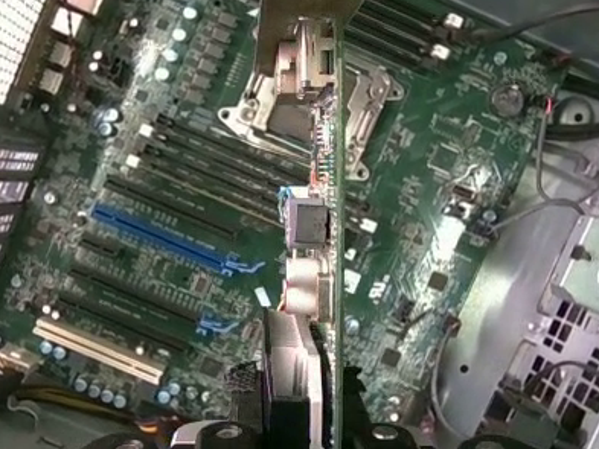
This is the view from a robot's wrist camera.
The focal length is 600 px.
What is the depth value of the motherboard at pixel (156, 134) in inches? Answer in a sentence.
In this image, the depth of the motherboard at pixel (156, 134) is roughly 14.6in.
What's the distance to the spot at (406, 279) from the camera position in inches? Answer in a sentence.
The distance from the camera to the spot at (406, 279) is 15.5in.
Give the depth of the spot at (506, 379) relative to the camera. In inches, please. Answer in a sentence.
The distance between the lens and the spot at (506, 379) is 16.4in.
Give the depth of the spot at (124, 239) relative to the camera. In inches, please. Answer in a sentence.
As far as I can tell, the spot at (124, 239) is 14.9in from the camera.
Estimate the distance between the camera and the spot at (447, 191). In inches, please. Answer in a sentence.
From where the picture was taken, the spot at (447, 191) is about 15.4in away.
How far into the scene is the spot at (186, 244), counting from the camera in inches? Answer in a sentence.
The camera is separated from the spot at (186, 244) by 14.9in.
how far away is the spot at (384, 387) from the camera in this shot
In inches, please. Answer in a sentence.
The camera depth at the spot at (384, 387) is 15.7in.
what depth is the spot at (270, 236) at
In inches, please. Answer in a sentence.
The picture puts the spot at (270, 236) at a depth of 15.1in.
